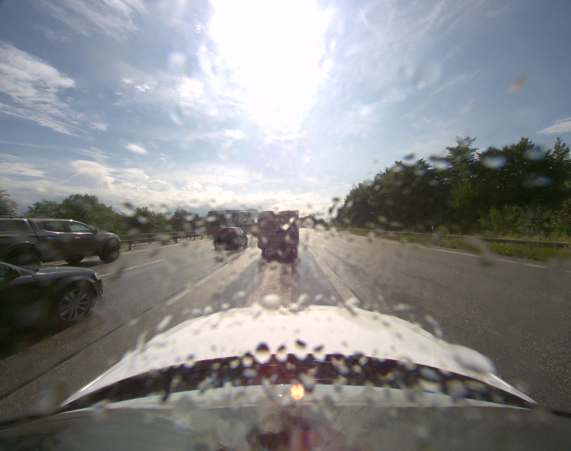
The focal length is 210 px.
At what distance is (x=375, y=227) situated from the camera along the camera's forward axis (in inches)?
1310

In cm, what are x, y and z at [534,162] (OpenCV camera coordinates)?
(2077, -512, 1807)

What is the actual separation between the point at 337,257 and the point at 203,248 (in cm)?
964

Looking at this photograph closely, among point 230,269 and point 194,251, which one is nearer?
point 230,269

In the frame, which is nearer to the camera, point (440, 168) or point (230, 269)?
point (230, 269)

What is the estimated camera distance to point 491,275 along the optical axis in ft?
20.1

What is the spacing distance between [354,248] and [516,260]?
719 cm

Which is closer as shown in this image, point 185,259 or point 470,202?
point 185,259

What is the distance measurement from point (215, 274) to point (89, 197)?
178 feet

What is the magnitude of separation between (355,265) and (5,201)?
56.3 m

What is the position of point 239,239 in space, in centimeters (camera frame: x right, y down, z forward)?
(-348, 107, 1485)

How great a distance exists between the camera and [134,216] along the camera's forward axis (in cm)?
5022

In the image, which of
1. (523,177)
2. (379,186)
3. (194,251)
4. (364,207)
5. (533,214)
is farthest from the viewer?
(364,207)

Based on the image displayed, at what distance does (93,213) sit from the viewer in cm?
3864

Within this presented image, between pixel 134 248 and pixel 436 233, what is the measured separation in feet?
77.2

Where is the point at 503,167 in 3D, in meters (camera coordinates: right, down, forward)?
(19.36, -5.07, 19.32)

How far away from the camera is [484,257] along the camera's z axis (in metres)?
9.32

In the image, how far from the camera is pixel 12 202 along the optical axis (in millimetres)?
35583

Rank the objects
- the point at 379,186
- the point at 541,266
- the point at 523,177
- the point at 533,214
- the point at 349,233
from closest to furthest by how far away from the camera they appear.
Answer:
the point at 541,266
the point at 533,214
the point at 523,177
the point at 379,186
the point at 349,233

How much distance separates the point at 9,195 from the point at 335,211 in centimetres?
6940

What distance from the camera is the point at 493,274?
6157 millimetres

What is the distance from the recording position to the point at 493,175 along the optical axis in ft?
64.8

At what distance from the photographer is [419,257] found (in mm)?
9540
